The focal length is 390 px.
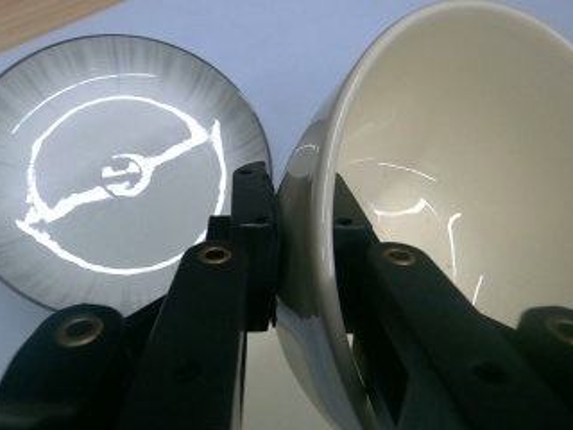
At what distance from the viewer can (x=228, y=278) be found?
69 mm

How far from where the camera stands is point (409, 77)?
14.0 centimetres

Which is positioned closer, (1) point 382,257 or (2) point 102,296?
(1) point 382,257

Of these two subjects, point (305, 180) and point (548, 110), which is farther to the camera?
point (548, 110)

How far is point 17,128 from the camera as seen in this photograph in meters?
0.23

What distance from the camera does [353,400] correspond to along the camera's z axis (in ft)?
0.24

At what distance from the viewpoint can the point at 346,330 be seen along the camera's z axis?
8.1cm

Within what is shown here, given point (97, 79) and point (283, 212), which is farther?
point (97, 79)

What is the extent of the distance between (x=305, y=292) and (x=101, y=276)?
0.18 meters

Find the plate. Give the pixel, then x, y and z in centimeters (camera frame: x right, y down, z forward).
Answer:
(104, 162), at (-12.0, -3.5, 24.8)

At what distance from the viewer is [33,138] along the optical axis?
0.23 metres

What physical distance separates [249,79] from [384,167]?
0.17 metres

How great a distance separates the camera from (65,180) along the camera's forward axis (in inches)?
9.32

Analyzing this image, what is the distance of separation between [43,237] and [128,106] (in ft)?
0.33

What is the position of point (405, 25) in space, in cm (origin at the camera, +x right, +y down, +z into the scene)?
(3.1, -5.0, 10.5)

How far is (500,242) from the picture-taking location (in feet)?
0.58

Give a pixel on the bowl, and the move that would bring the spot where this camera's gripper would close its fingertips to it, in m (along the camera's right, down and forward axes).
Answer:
[450,180], offset (0.076, -0.011, 0.070)

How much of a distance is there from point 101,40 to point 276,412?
10.32 inches

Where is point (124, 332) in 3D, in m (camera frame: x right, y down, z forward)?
(-0.026, 0.019, 0.060)
